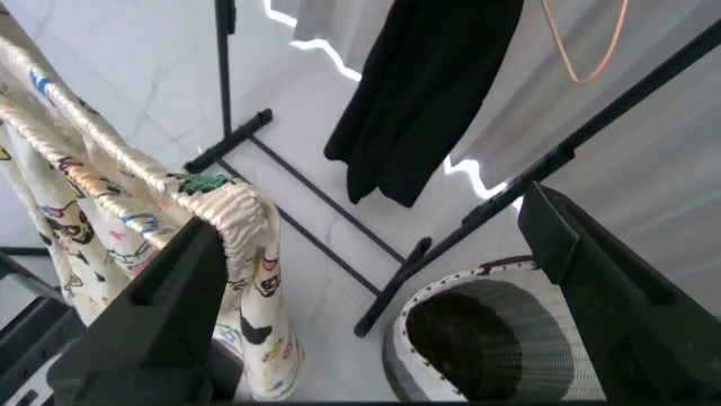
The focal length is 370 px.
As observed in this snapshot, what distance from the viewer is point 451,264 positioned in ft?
4.110

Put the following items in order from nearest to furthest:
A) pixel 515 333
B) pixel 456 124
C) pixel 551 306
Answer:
1. pixel 456 124
2. pixel 551 306
3. pixel 515 333

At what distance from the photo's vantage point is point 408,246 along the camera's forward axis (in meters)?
1.232

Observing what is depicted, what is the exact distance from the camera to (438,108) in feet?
1.400

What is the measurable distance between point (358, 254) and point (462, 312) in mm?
360

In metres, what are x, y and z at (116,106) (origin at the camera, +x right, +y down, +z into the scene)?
(-0.774, -0.308, 1.153)

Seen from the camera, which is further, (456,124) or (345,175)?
(345,175)

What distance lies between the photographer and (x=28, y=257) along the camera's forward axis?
899 mm

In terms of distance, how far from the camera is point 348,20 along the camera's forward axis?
4.537ft

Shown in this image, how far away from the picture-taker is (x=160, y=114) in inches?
46.67

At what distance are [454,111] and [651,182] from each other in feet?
3.415

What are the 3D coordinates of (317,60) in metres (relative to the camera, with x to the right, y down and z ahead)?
(-0.169, -0.580, 1.483)

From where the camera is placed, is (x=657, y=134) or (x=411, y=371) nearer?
(x=411, y=371)

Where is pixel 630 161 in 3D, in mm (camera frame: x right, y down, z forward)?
(830, -125, 1101)

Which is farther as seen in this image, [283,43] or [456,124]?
[283,43]

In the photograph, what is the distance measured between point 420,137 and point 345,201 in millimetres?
809

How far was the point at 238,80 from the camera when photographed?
52.51 inches

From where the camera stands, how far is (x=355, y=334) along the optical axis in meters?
1.055

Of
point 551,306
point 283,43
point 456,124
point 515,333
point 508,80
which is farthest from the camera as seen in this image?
point 283,43

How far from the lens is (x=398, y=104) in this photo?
53.1 cm

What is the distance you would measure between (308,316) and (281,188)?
1.363 ft

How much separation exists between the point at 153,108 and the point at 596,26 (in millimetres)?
1319

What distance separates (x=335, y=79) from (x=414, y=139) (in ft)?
3.616
